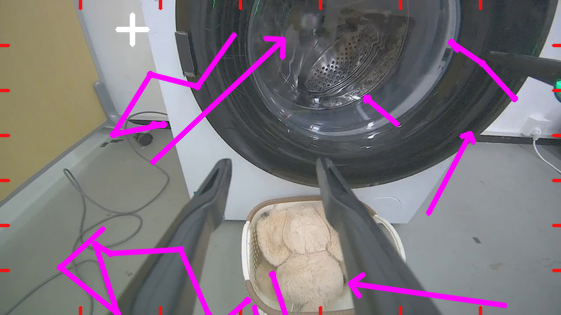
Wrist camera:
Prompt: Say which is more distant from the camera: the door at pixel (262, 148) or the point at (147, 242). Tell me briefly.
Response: the point at (147, 242)

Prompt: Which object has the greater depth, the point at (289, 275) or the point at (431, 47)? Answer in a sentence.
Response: The point at (289, 275) is the more distant one.

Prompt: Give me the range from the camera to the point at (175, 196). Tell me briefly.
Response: Looks like 71.6 cm.

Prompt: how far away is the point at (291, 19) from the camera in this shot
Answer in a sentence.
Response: That's 34.9 cm.

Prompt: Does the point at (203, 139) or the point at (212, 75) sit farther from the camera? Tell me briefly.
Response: Farther: the point at (203, 139)

